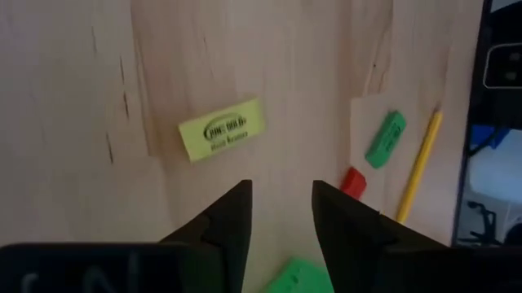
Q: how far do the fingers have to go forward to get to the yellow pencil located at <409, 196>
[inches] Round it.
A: 5 inches
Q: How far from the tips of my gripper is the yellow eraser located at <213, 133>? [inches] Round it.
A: 2 inches
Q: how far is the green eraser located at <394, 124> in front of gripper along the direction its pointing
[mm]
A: 118 millimetres
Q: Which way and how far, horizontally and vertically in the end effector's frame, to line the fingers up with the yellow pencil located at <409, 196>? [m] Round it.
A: right by 0.13 metres; down by 0.08 metres
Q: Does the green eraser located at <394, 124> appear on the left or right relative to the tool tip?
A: right
